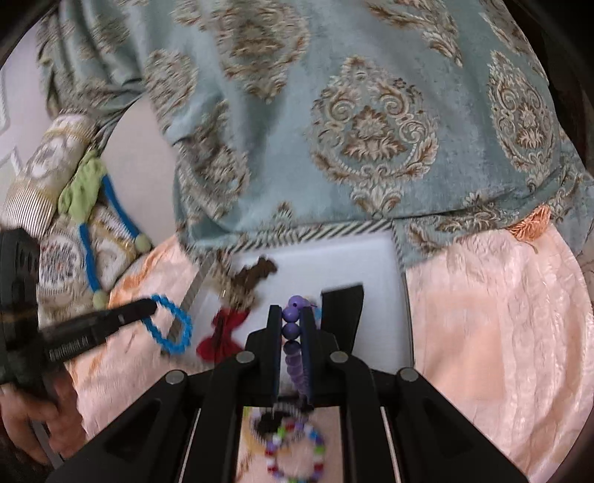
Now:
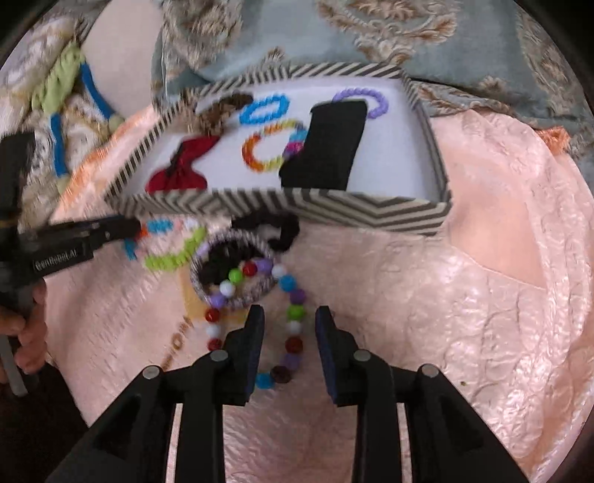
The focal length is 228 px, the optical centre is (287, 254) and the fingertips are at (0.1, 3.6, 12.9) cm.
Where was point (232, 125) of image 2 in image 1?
[261, 294]
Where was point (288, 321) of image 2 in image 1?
[314, 456]
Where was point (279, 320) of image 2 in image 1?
[308, 456]
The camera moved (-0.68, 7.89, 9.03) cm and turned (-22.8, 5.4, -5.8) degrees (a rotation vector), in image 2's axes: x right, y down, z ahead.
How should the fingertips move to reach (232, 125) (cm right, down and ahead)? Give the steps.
Same point in image 1: (261, 294)
Lens distortion: too large to triangulate
Depth: about 24.3 cm
Right of the camera: about -6.7 cm
Down from the camera: about -15.8 cm
Offset = (right, down, depth) - fingertips = (-6.7, -15.8, 24.3) - (0.1, 3.6, 12.9) = (-6.8, -19.4, 11.4) cm
Between the fingers? no
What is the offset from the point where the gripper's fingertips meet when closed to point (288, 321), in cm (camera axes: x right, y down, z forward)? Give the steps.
Same point in image 1: (314, 456)
Lens distortion: too large to triangulate
Depth: about 12.5 cm
Right of the camera = (x - centre x) * depth / focal length = (288 - 287) * 12.5 / 228 = 0.1 cm
Down from the camera = (y - centre y) * depth / focal length = (321 - 254) * 12.5 / 228 = 3.7 cm
Offset = (right, down, depth) - fingertips = (0.1, 3.7, 12.5) - (0.1, 3.6, 12.9) = (0.0, 0.1, -0.4) cm
Between the fingers? yes
